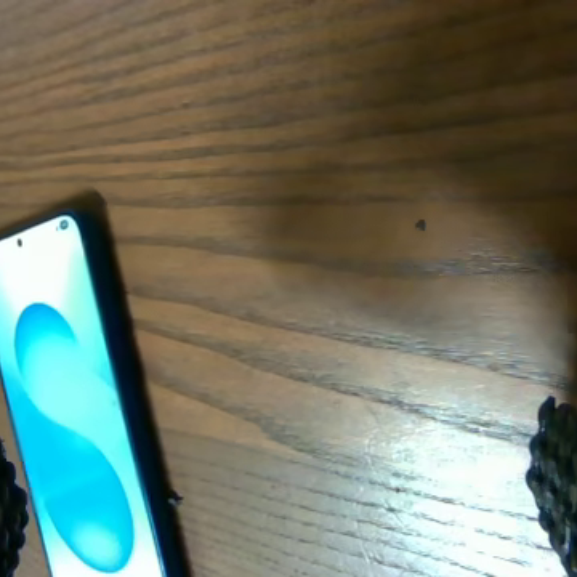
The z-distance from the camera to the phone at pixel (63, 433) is 7 inches.
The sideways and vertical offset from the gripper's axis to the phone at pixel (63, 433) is 3 inches to the left and 2 inches down.
